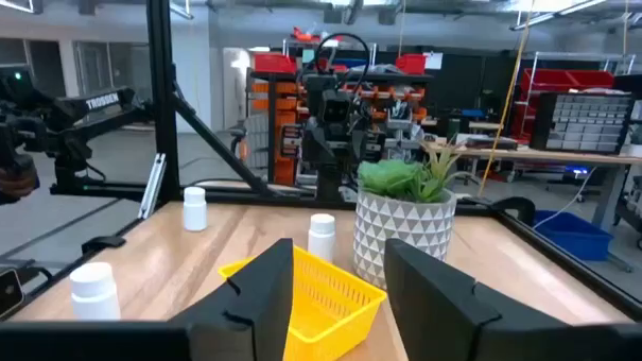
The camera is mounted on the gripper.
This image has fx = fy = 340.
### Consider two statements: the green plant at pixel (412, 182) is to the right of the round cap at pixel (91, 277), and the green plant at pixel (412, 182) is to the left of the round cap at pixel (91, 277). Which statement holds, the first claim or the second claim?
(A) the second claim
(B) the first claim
(B) the first claim

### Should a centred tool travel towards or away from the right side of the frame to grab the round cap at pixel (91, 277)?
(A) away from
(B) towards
(A) away from

